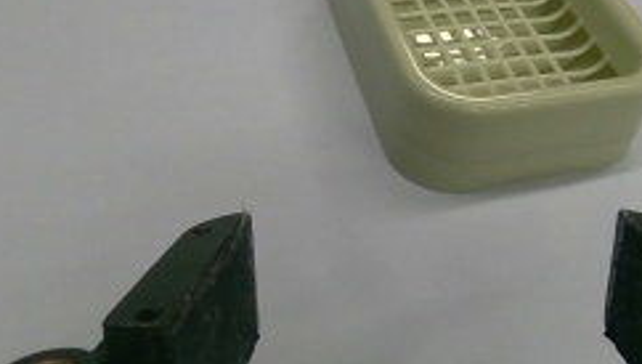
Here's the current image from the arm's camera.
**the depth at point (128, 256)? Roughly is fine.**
About 160mm.

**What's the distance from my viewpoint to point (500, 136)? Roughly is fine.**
About 160mm.

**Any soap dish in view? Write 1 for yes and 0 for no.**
1

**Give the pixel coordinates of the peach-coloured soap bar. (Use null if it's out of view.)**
null

